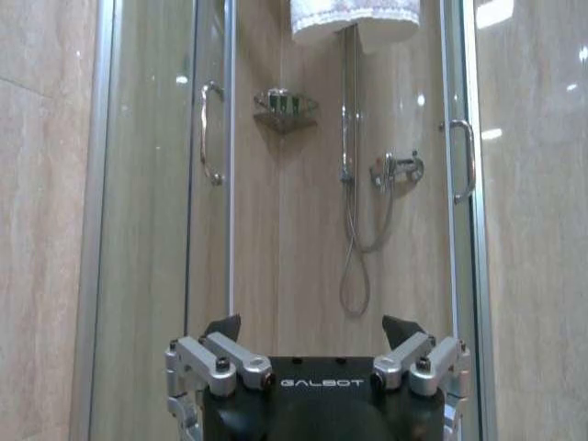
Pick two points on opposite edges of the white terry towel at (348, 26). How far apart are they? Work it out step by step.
Actual size ≈ 21.2 cm
Edges: (292, 26), (418, 26)
Size in the image = 418 − 292 = 126 px
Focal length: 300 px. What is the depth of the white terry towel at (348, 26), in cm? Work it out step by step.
Distance = focal length × actual size / size in the image = 300 × 21.2 / 126 = 50.5 cm
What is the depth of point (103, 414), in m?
0.65
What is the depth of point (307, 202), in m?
1.38
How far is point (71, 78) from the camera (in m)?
0.75
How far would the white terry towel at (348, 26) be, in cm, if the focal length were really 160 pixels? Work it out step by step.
Distance = focal length × actual size / size in the image = 160 × 21.2 / 126 = 26.9 cm
